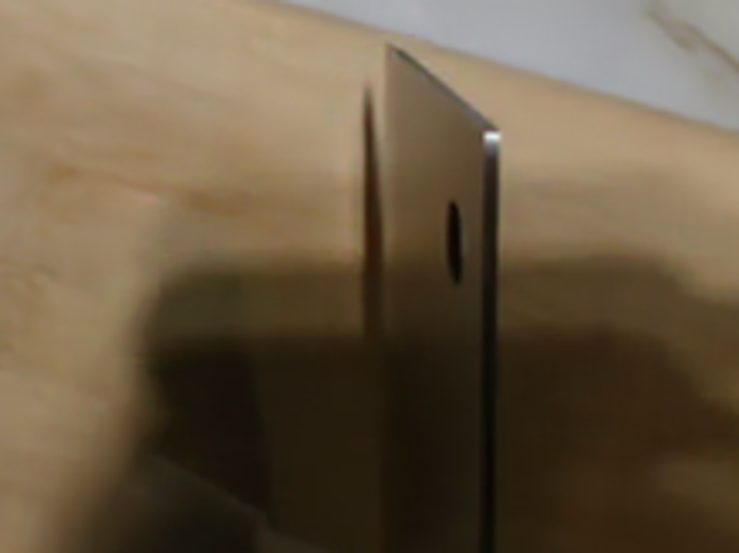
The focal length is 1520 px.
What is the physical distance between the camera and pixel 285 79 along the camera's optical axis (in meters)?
0.27

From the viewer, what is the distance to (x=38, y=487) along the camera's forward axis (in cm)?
27.9

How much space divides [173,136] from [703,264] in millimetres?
98

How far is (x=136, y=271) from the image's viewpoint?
0.27 metres

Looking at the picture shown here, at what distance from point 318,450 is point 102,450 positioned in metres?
0.04

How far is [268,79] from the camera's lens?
0.889 feet

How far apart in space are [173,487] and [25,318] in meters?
0.04

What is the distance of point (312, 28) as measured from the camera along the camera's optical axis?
27.0 cm

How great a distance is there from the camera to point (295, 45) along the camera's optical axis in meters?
0.27

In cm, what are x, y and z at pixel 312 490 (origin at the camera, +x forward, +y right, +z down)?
(28.4, -1.1, 4.0)

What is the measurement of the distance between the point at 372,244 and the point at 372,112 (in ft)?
0.08

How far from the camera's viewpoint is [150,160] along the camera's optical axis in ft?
0.89

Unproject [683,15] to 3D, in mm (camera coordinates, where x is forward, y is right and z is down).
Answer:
(299, 58, -49)

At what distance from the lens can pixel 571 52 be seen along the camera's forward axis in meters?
0.30

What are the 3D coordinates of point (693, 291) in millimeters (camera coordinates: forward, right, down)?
(287, 58, 3)

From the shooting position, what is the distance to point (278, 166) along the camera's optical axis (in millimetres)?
274

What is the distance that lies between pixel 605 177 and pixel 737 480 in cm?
6.2

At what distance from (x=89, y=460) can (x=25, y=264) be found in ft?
0.13
